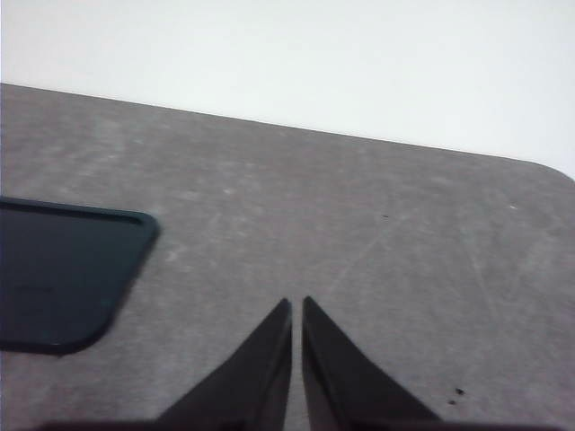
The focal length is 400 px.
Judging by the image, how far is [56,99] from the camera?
2.094ft

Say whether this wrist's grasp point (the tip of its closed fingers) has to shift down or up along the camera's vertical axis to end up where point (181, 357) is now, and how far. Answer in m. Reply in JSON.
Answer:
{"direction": "down", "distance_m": 0.062}

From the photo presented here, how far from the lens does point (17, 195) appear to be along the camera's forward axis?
391 millimetres

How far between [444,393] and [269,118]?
21.07 inches

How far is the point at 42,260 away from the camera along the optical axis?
31.2cm

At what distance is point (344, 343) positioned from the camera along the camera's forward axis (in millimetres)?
92

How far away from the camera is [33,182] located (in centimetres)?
41.4

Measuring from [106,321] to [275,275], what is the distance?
0.134 m

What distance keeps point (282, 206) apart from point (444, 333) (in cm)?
21.4

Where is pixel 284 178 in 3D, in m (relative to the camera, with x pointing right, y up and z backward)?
(-0.013, 0.047, -0.523)

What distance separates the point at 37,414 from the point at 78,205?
224mm

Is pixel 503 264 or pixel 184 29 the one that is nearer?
pixel 503 264

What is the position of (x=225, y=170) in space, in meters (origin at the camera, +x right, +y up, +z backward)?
(-0.089, 0.056, -0.516)

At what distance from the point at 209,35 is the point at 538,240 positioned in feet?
1.793

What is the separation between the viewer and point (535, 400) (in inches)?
10.86

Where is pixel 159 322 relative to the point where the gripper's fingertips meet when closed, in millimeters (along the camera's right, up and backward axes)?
(-95, -46, -159)

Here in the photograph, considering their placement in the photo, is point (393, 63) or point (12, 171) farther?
point (393, 63)

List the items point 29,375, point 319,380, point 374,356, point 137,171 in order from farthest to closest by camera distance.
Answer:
1. point 137,171
2. point 374,356
3. point 29,375
4. point 319,380

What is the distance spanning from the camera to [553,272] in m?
0.426

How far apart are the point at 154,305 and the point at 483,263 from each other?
0.323 m

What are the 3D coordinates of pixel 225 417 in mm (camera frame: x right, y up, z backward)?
(-11, -34, -67)

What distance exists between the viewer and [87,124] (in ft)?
1.872

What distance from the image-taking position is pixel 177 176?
479mm

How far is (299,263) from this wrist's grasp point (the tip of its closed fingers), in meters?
0.245

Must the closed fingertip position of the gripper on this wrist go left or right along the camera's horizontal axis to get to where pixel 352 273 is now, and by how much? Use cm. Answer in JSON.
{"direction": "right", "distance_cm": 5.2}

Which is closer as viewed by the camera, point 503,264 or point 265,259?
point 265,259

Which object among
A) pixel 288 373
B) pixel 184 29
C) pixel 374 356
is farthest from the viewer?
pixel 184 29
